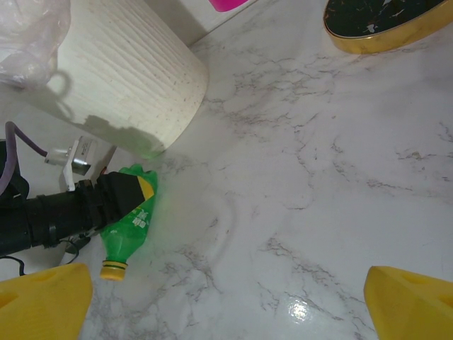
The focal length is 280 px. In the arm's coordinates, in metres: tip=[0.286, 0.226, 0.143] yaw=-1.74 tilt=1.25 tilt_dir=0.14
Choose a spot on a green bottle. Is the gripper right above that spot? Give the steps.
Green bottle: pixel (123, 236)
Going straight down, the gripper lands at: (373, 335)
Error right in the image ≈ -0.261 m
Error up in the image ≈ 0.137 m
Image right, in the arm's axes = (cos(yaw), sin(yaw)) = (cos(-1.74), sin(-1.74)) = (-0.168, -0.986)
Image up, in the arm's axes = (-sin(yaw), cos(yaw)) = (0.986, -0.168)
Move = error right × image right + error up × image up = -0.261 × (-0.168, -0.986) + 0.137 × (0.986, -0.168) = (0.179, 0.234) m
New position = tip + move = (0.286, 0.226) + (0.179, 0.234) = (0.465, 0.460) m
Distance to move = √(0.179² + 0.234²) = 0.295 m
Lined up (within 0.02 m)? 0.295 ≥ 0.02, so no
